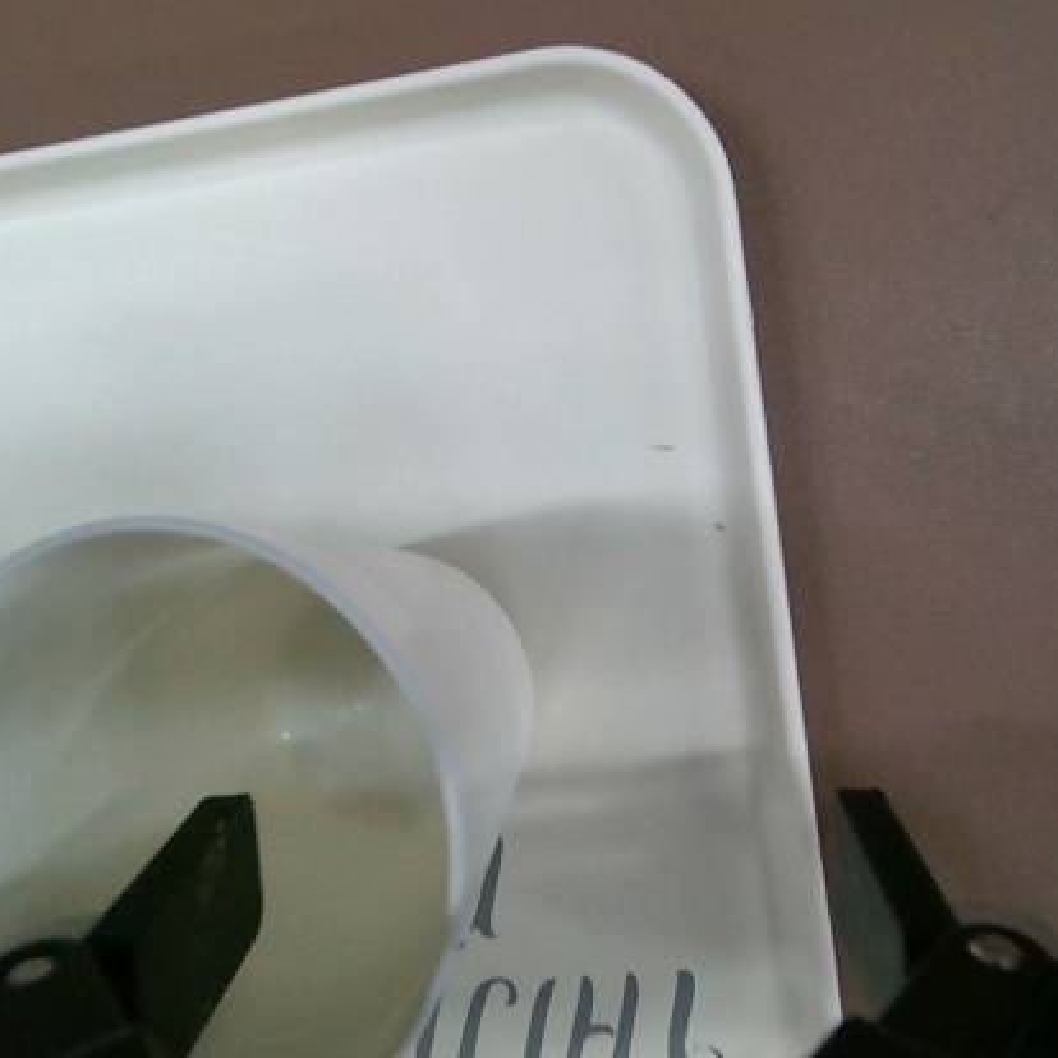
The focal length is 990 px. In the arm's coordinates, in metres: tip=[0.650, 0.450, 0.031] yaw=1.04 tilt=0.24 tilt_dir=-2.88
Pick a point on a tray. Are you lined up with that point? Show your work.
Tray: pixel (430, 310)
Going straight down, the gripper lands at: (579, 761)
Gap right in the image ≈ -0.028 m
Gap up in the image ≈ 0.090 m
Image right, in the arm's axes = (cos(yaw), sin(yaw)) = (cos(1.04), sin(1.04)) = (0.506, 0.862)
Image up, in the arm's axes = (-sin(yaw), cos(yaw)) = (-0.862, 0.506)
Move = gap right × image right + gap up × image up = -0.028 × (0.506, 0.862) + 0.090 × (-0.862, 0.506) = (-0.092, 0.021) m
Goal = tip + move = (0.650, 0.450) + (-0.092, 0.021) = (0.558, 0.471) m
Length of the move = √((-0.092)² + 0.021²) = 0.094 m
Lined up (within 0.02 m)? 0.094 ≥ 0.02, so no
